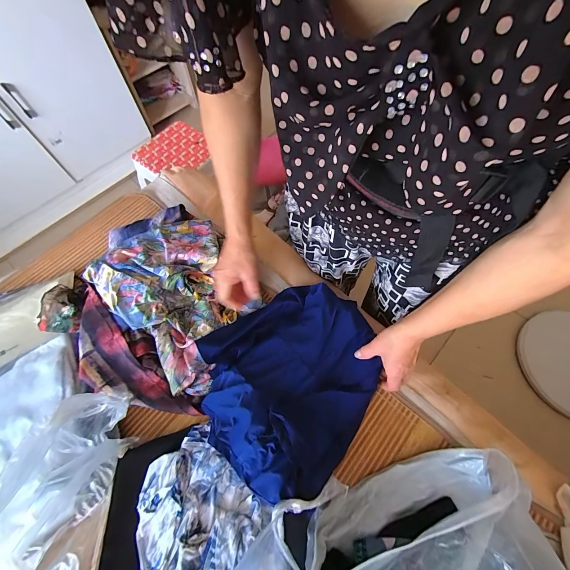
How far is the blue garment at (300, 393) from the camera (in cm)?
45.3
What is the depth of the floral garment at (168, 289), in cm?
52.2
